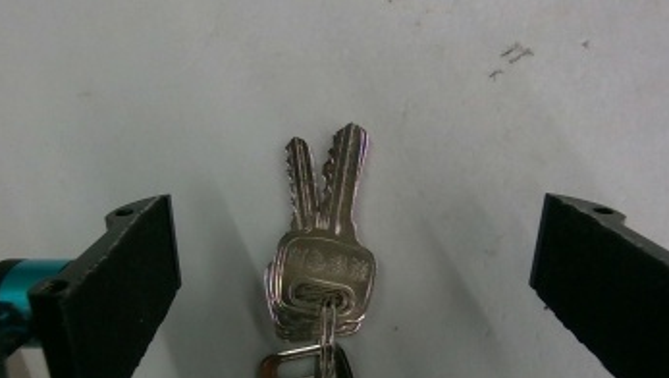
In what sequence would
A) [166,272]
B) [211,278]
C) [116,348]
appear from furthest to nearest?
[211,278], [166,272], [116,348]

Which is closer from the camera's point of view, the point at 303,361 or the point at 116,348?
the point at 116,348

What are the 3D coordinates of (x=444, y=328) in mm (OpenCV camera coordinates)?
(29, 37, 111)

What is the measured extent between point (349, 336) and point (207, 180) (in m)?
0.059

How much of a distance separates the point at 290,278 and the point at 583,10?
0.121 meters

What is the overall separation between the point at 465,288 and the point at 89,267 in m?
0.090

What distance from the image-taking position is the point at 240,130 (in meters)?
0.123

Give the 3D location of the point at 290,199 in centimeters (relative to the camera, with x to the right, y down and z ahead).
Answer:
(-1.3, 0.3, 11.8)

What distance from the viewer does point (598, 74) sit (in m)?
0.129

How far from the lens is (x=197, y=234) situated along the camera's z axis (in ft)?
0.379

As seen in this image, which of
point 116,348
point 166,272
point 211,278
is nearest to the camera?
point 116,348

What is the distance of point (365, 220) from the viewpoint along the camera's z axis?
117 millimetres

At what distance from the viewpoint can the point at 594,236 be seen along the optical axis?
7.8 cm

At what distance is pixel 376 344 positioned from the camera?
109mm

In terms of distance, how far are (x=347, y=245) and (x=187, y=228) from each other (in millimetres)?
46

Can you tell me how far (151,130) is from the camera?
0.403ft

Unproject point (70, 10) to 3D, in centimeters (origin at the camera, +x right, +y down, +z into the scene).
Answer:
(-8.6, -5.8, 13.3)

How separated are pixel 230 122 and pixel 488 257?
0.083 meters

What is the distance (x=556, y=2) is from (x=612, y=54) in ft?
0.076

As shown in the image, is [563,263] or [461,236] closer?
[563,263]

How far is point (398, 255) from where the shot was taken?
0.115m

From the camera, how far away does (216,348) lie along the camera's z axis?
0.108m

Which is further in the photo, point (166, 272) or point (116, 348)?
point (166, 272)
